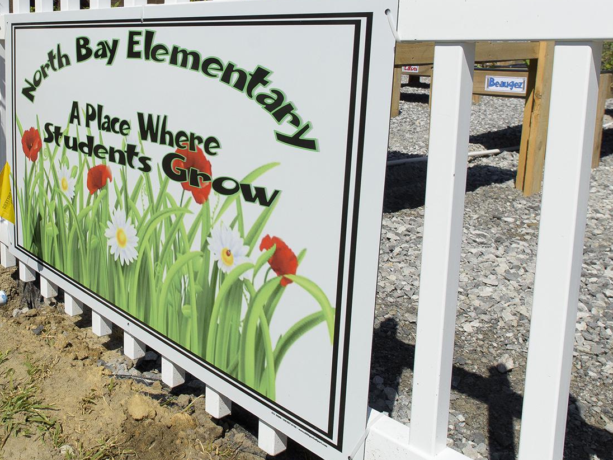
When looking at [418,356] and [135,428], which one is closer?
[418,356]

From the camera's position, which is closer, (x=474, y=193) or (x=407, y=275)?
(x=407, y=275)

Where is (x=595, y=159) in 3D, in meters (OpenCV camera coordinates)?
(2.86, -0.73, 7.20)

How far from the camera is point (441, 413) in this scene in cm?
175

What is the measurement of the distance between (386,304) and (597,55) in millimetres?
2225

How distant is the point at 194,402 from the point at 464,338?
4.40 ft

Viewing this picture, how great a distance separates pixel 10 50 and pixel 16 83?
17 centimetres

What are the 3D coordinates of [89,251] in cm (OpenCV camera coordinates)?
(-93, 9, 278)

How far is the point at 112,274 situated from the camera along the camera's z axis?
106 inches

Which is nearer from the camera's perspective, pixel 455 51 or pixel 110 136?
pixel 455 51

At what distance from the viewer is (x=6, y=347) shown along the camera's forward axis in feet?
9.42

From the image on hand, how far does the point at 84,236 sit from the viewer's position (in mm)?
2805

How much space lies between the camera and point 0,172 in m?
3.42

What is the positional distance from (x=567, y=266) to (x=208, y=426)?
4.63 feet

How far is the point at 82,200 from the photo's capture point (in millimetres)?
2781

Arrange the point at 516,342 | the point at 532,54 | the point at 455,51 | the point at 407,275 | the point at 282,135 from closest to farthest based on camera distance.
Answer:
the point at 455,51 < the point at 282,135 < the point at 516,342 < the point at 407,275 < the point at 532,54

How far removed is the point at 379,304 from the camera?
3.49m

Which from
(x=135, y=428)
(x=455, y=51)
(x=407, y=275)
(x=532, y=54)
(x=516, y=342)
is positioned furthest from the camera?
(x=532, y=54)

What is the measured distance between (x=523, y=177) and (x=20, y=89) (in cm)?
426

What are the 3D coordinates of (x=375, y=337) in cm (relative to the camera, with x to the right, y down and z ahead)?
(30, 48, 314)

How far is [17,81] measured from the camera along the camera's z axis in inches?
123

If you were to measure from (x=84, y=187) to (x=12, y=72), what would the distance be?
0.90 meters

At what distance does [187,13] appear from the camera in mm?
2148
